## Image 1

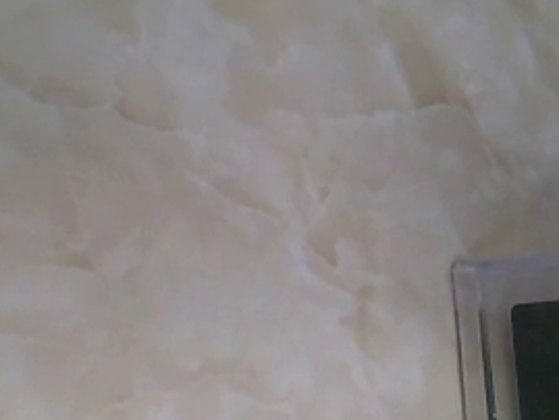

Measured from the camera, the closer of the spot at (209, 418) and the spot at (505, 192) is the spot at (209, 418).
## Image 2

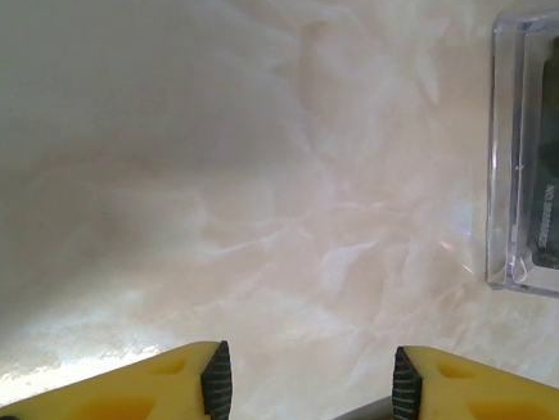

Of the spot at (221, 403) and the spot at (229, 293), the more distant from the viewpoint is the spot at (229, 293).
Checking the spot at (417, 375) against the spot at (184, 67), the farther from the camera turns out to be the spot at (184, 67).
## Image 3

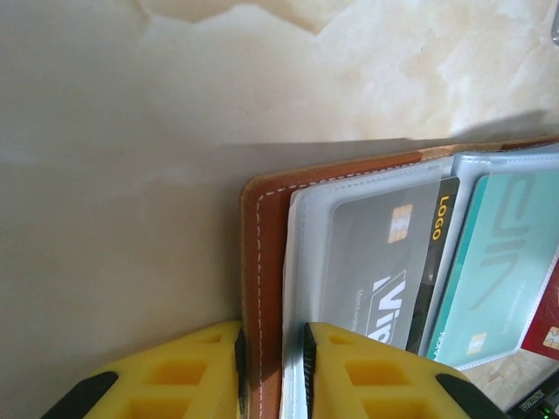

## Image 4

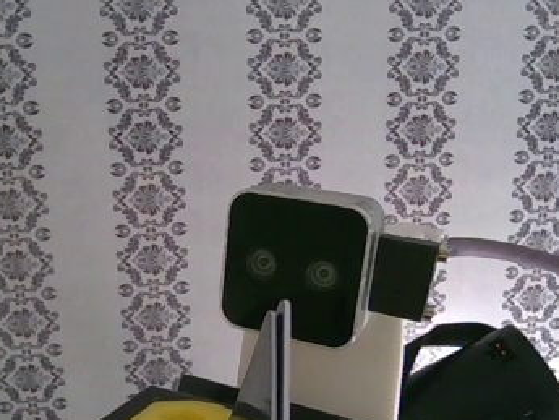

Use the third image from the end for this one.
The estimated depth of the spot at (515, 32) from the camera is 0.17m.
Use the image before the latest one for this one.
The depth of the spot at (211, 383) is 0.06m.
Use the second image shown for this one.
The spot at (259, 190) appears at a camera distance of 0.13m.
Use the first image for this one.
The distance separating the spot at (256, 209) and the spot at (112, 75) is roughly 0.06m.
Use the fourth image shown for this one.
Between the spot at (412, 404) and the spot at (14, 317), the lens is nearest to the spot at (412, 404).
